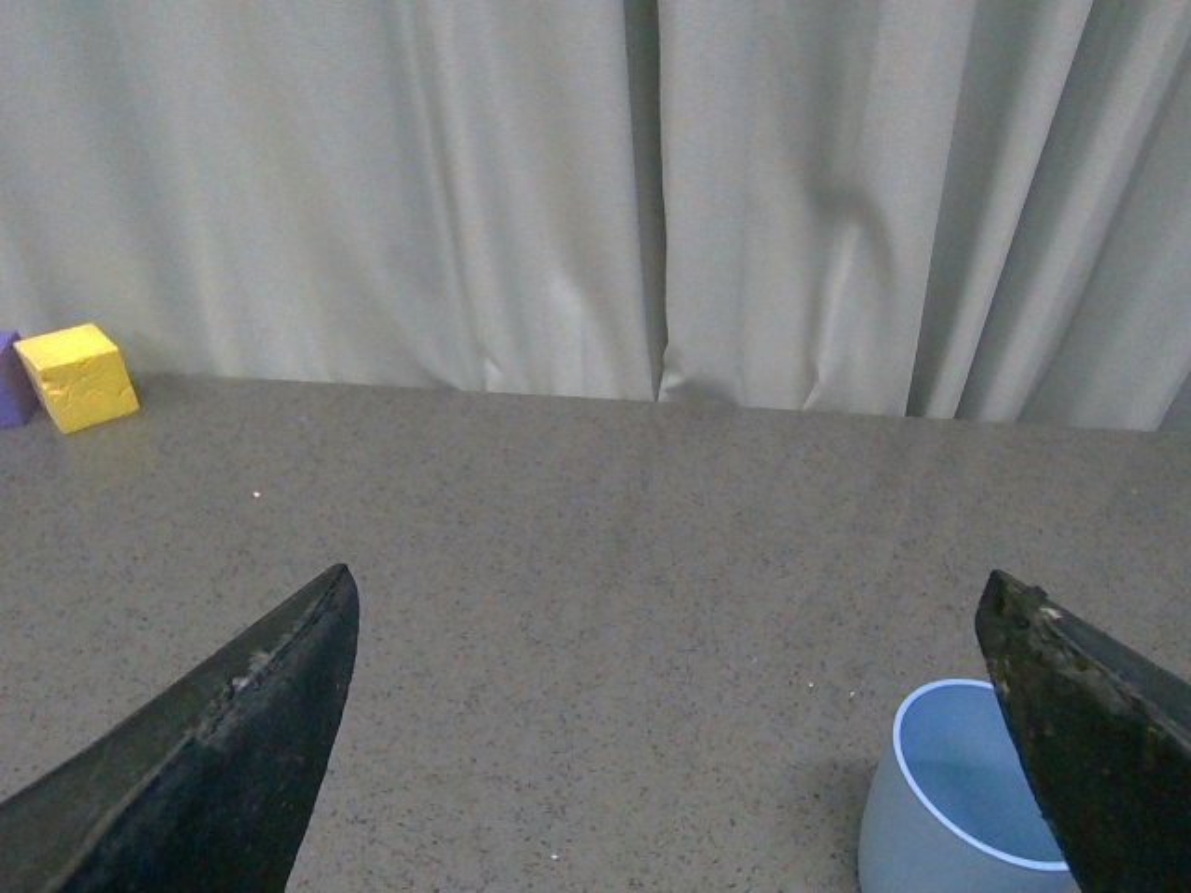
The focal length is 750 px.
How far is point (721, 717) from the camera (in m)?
0.408
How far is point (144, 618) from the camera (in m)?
0.442
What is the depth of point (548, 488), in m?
0.579
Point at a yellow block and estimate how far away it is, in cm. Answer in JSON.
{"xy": [75, 373], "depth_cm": 58.4}
